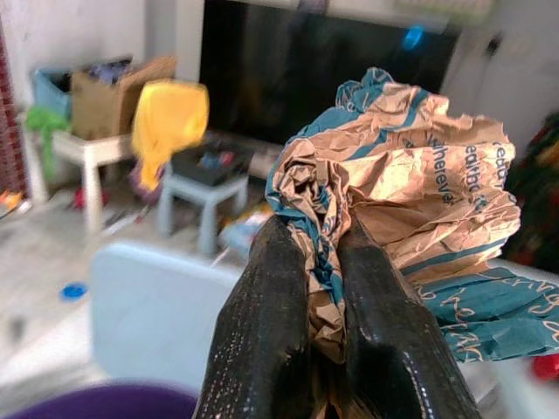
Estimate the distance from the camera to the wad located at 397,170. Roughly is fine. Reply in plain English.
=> The depth at the wad located at 397,170 is 0.11 m.
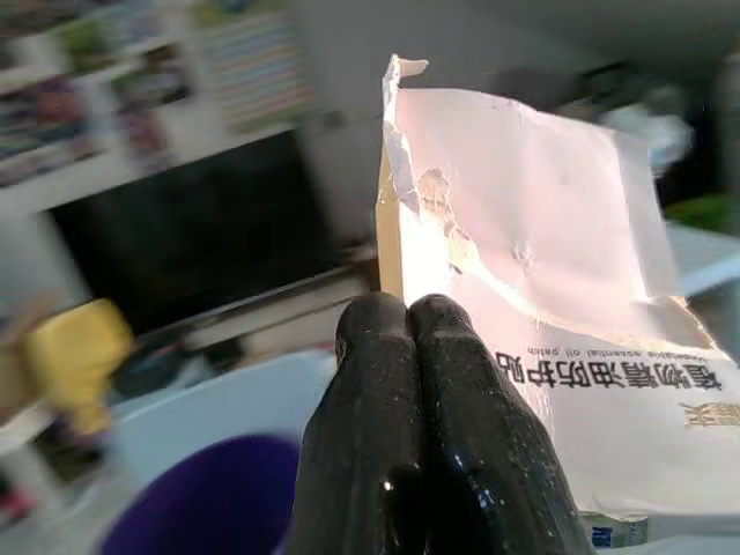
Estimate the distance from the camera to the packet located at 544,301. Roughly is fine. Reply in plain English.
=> The depth at the packet located at 544,301 is 0.14 m.
